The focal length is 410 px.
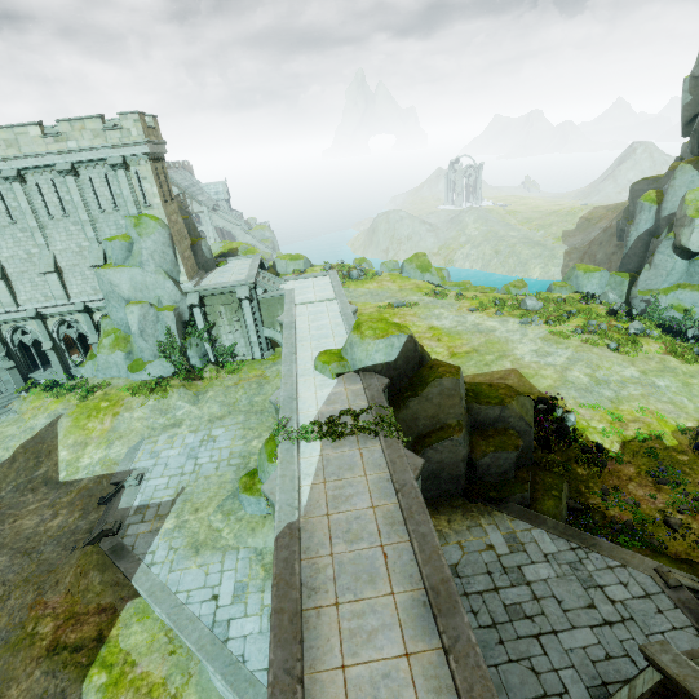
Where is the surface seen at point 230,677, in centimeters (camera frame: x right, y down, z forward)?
(-363, 1001, 1250)

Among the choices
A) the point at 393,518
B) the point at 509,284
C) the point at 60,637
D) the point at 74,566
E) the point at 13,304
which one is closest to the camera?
the point at 393,518

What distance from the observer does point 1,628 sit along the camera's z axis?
15905 millimetres

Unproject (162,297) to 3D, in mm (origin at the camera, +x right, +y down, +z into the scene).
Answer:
(-12615, -3479, 27717)

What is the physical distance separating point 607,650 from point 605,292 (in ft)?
94.9

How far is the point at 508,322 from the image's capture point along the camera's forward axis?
33004 mm

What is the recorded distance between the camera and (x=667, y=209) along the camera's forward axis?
113ft

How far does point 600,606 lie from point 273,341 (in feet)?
88.6

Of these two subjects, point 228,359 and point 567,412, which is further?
point 228,359

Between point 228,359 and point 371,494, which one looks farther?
point 228,359

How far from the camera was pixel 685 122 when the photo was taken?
122 feet

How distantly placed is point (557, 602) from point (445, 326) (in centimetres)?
2249

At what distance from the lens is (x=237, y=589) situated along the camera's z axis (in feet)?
49.5

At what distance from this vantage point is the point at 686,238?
29565 millimetres

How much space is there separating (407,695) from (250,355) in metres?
26.0

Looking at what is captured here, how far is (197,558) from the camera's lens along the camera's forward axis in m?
16.4

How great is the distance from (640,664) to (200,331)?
28.2m

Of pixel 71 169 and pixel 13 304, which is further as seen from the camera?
pixel 13 304

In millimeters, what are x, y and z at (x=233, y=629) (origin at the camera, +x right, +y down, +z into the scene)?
(-3918, 9440, 13806)

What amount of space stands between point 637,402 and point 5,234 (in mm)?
39934

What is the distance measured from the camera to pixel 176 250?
2810 centimetres

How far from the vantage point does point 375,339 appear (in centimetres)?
1802

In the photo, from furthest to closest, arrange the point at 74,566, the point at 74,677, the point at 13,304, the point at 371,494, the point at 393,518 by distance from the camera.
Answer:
1. the point at 13,304
2. the point at 74,566
3. the point at 74,677
4. the point at 371,494
5. the point at 393,518
